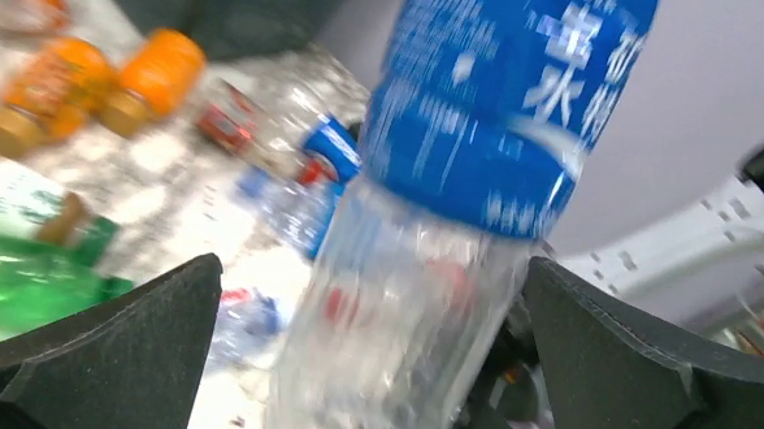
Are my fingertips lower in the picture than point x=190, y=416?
no
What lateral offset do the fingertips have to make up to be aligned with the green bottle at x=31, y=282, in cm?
left: 23
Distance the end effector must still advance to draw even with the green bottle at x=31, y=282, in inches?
4
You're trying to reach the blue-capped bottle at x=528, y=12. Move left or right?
right
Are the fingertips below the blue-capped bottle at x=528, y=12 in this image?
yes
